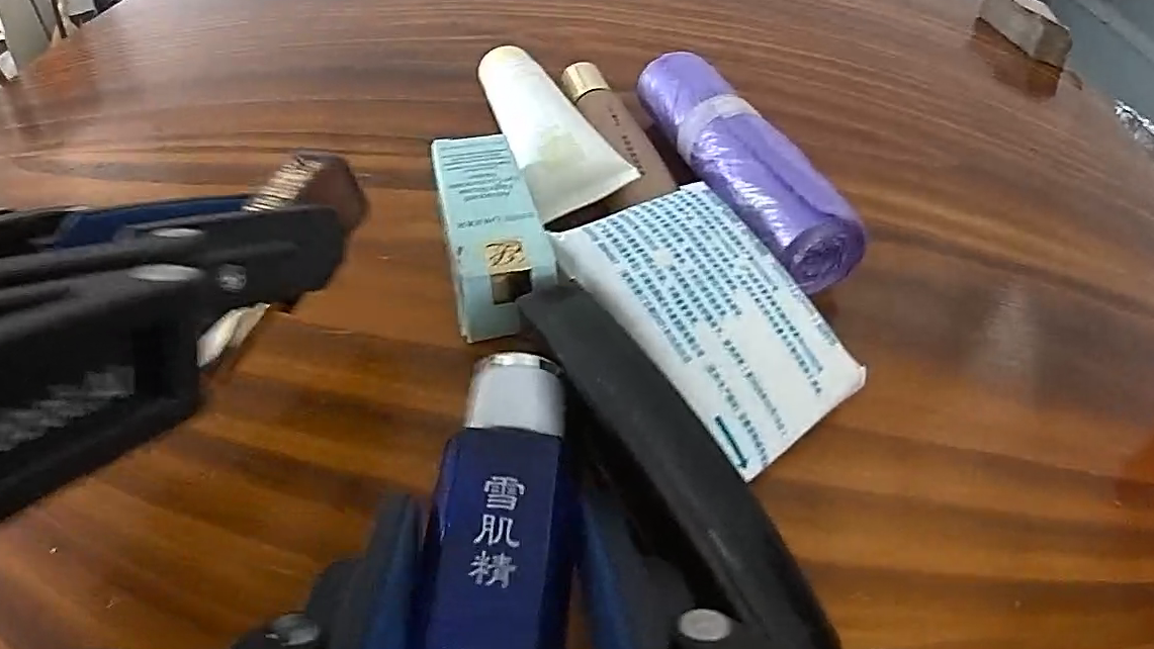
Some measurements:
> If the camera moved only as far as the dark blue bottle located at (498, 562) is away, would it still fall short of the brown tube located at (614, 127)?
yes
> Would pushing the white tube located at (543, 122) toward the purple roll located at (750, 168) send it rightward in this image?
yes
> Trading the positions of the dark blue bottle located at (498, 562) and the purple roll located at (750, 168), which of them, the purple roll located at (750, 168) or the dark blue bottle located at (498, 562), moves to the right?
the dark blue bottle
